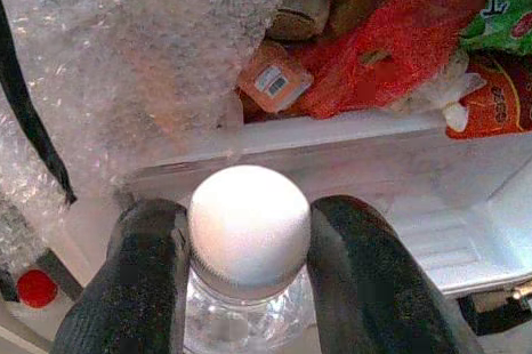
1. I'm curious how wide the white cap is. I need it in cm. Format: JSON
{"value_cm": 2.4}
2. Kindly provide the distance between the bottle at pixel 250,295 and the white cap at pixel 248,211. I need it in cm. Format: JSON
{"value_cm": 1.7}
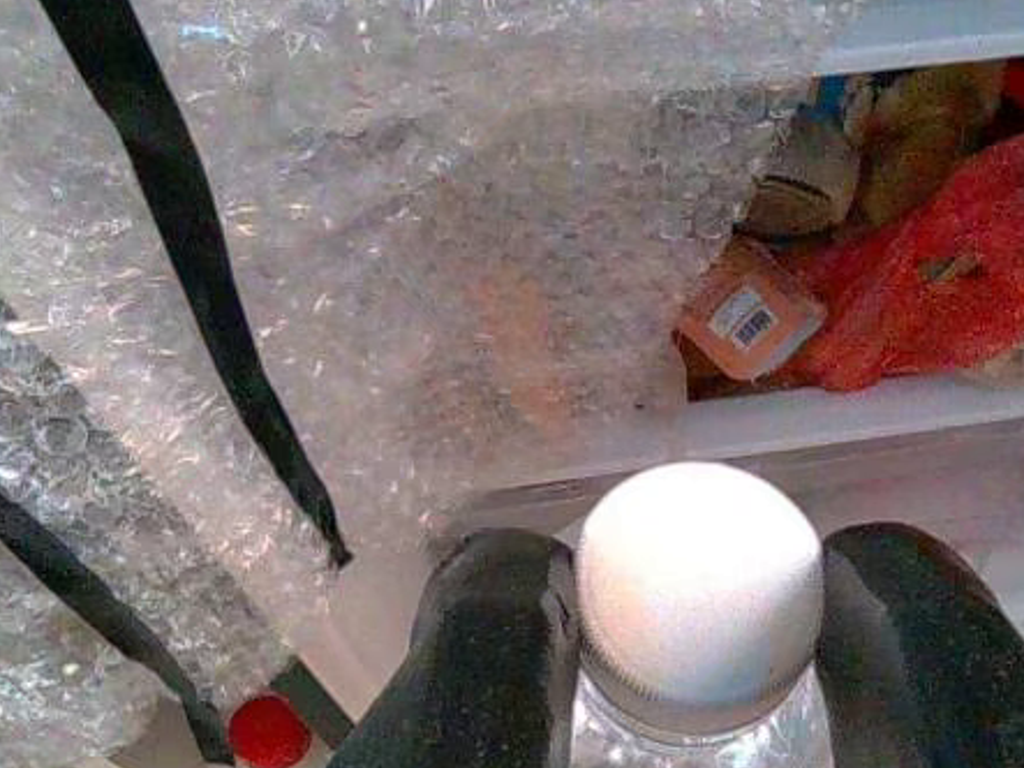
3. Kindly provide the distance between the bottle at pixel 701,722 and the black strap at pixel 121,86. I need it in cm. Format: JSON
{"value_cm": 13.3}
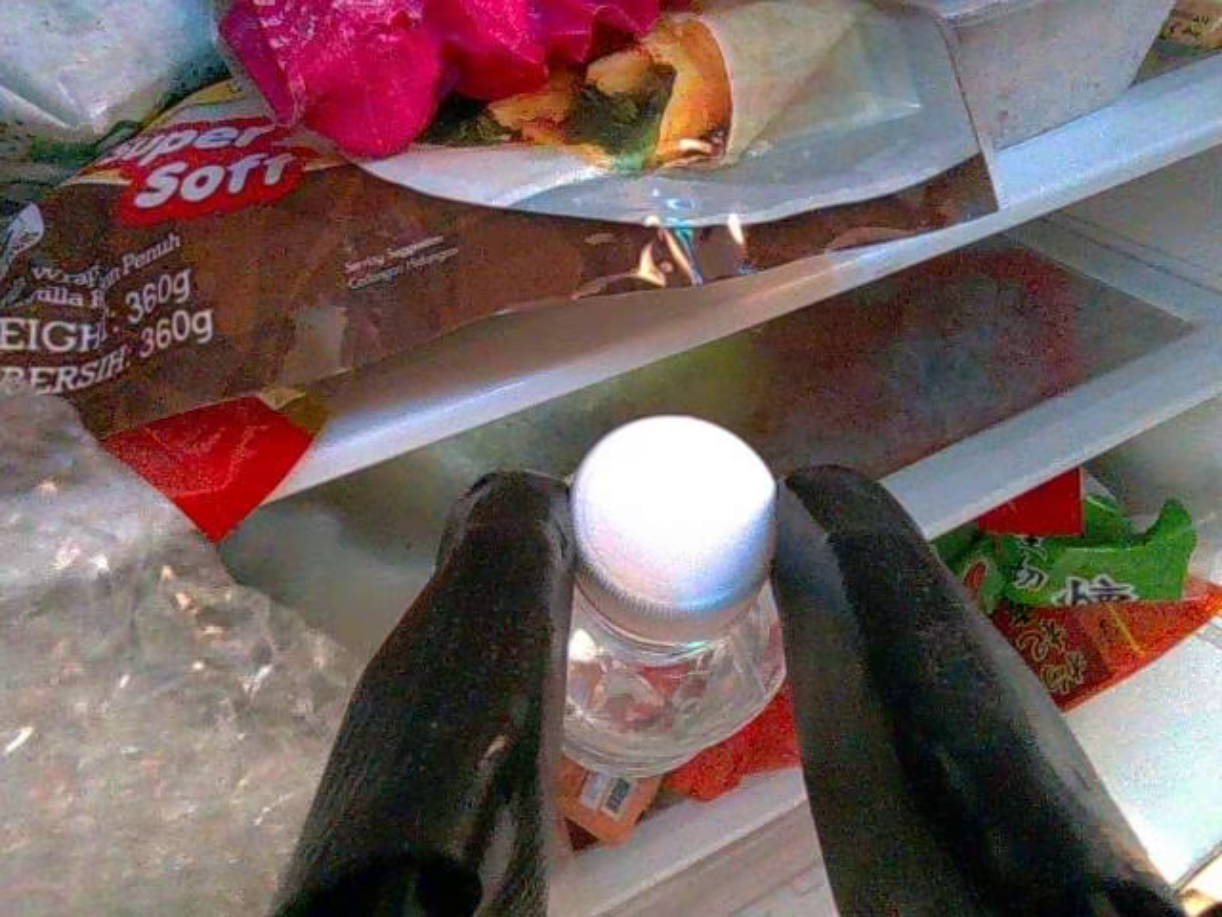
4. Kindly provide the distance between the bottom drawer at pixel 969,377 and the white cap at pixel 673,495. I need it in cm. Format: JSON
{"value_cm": 35.1}
